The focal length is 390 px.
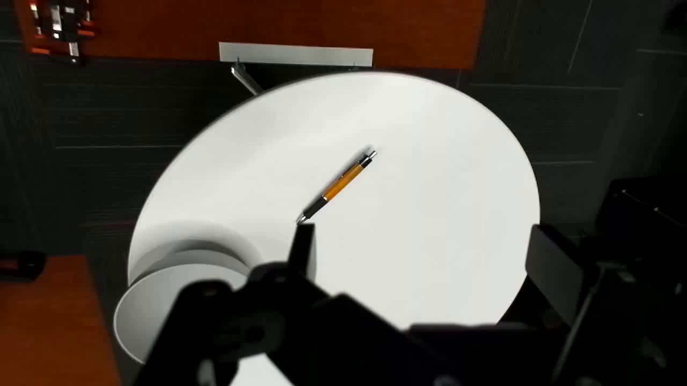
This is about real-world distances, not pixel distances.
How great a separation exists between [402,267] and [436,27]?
2.832 feet

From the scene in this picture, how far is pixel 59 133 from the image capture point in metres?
1.069

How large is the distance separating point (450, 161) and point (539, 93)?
104.7cm

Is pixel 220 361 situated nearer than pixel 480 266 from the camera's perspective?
Yes

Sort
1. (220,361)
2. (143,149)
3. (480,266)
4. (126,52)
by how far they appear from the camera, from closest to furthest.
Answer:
(220,361) < (480,266) < (126,52) < (143,149)

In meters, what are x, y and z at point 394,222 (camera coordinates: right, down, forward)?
(0.066, 0.038, 0.540)

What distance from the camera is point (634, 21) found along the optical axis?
1313mm

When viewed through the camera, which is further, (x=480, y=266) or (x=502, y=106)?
(x=502, y=106)

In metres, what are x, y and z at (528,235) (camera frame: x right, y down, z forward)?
(0.279, 0.063, 0.602)

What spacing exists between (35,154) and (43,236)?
0.266 metres

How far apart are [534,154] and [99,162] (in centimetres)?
145.3

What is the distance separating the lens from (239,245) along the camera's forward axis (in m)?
0.507

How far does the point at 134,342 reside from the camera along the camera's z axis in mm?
456

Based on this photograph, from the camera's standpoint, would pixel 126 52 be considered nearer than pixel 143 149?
Yes

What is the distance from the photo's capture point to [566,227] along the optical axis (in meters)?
1.693

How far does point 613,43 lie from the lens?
133.4 cm

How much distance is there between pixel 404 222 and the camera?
1.782 feet

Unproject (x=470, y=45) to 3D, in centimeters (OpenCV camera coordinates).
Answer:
(38.3, -46.1, 121.9)

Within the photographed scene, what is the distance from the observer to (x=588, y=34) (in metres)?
1.298

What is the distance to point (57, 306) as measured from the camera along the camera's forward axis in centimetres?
130.3

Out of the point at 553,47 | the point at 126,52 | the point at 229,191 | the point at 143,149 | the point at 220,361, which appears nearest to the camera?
the point at 220,361

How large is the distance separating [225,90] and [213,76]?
0.046 m

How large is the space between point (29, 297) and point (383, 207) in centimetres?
134.1
